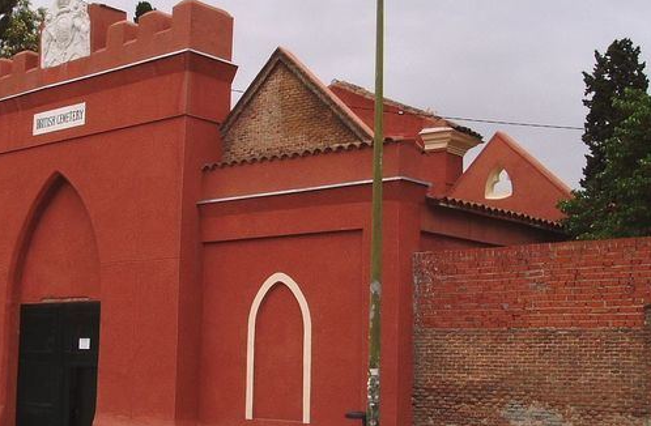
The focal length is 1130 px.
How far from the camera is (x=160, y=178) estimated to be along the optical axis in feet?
59.8

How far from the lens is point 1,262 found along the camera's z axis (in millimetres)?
21210

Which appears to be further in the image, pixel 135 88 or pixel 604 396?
pixel 135 88

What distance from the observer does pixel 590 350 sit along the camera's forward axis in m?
14.0

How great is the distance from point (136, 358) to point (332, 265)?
389 cm

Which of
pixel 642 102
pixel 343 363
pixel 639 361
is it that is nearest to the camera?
pixel 639 361

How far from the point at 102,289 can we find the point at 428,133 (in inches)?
258

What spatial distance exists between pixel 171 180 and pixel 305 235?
2.59 meters

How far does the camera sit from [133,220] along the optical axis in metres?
18.6

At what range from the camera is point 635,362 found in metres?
13.6

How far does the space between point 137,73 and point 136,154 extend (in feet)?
4.47

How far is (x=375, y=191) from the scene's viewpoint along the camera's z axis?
13.4 meters

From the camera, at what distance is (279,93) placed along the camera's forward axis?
18054 mm

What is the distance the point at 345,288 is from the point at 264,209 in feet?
6.45

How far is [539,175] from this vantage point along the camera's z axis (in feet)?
72.2

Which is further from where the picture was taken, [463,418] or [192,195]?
[192,195]

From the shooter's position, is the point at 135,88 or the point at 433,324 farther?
the point at 135,88

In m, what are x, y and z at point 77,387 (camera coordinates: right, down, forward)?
(-4.32, 3.05, 19.70)

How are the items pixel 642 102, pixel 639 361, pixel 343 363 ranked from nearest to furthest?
pixel 639 361, pixel 343 363, pixel 642 102

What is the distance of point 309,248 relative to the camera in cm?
1681

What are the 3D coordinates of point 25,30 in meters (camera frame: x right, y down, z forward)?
(-9.41, -5.72, 35.05)

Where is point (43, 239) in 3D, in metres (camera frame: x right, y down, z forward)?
(-5.24, 0.50, 20.92)

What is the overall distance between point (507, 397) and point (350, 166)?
398cm
